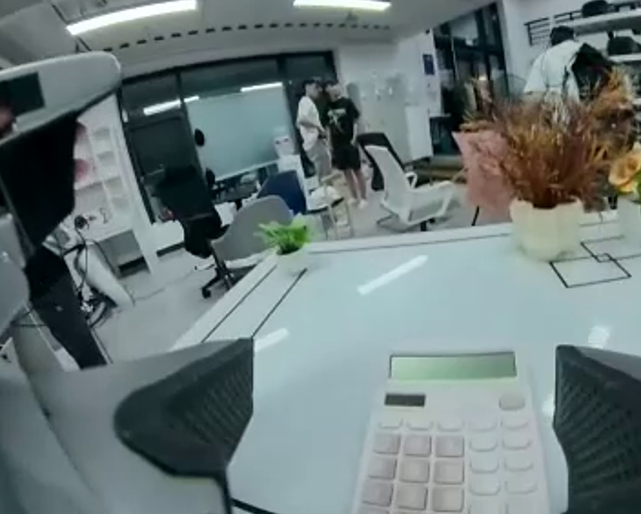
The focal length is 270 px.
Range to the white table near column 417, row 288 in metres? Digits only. 0.360
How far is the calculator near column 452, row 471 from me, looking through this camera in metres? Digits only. 0.141
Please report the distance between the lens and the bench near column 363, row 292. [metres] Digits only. 0.393
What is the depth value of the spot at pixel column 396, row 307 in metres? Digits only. 0.340
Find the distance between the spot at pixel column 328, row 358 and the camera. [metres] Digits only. 0.298
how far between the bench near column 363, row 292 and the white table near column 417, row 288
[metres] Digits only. 0.078
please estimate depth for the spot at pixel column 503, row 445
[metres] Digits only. 0.138
